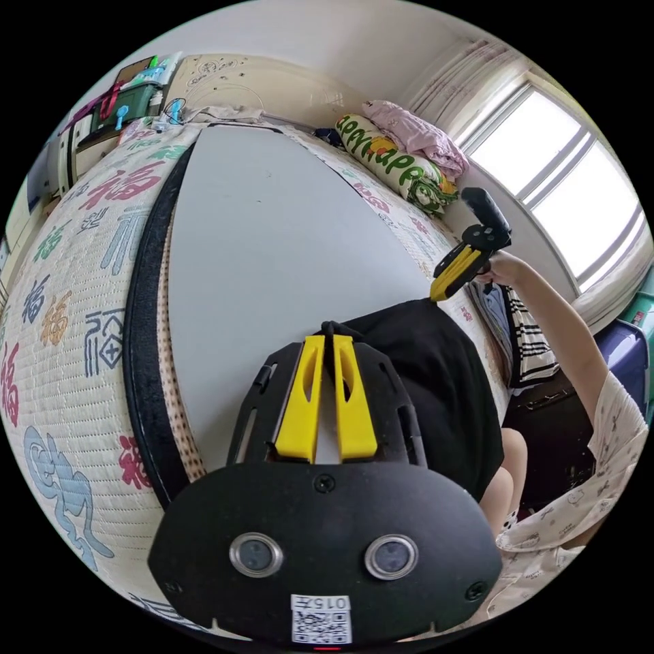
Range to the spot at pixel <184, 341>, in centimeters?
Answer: 16.7 cm.
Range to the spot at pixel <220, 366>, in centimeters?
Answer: 17.6 cm.
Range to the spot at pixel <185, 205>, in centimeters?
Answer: 23.8 cm.
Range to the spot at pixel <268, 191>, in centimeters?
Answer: 35.4 cm.
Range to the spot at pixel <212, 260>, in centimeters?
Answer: 22.0 cm.
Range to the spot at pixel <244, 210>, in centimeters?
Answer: 29.0 cm.
